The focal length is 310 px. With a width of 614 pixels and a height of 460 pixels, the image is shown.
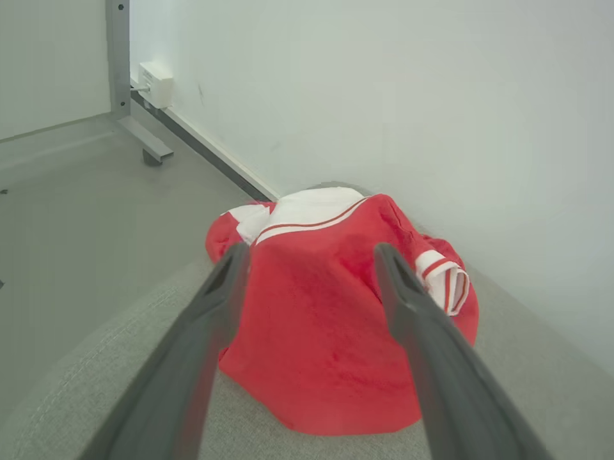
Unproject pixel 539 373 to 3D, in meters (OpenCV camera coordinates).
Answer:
(0.268, 0.165, 0.344)

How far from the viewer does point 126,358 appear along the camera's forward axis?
22.4 centimetres

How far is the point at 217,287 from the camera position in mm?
85

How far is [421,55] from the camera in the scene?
507 millimetres

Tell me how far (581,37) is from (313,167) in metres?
0.468

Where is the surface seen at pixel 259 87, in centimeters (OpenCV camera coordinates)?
(-10.3, -30.9, 67.6)

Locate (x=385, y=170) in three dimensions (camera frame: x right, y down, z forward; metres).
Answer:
(0.154, -0.117, 0.613)

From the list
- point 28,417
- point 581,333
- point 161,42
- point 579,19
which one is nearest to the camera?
point 28,417

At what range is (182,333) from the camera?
69 millimetres

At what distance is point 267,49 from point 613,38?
0.546 meters

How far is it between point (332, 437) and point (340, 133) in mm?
535

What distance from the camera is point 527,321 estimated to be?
1.354ft

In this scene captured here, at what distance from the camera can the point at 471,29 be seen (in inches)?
18.24

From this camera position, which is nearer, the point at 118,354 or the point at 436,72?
the point at 118,354

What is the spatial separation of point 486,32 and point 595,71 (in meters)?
0.155

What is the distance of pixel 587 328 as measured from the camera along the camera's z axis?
1.794ft

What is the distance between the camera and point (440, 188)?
577 millimetres

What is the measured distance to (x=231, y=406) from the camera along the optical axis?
0.220 metres

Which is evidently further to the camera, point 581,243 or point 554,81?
point 581,243

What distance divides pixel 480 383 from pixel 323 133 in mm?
629

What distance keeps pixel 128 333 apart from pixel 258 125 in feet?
1.901

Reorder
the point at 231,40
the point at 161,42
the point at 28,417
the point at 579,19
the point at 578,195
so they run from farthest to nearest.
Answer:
the point at 161,42 > the point at 231,40 > the point at 578,195 > the point at 579,19 > the point at 28,417
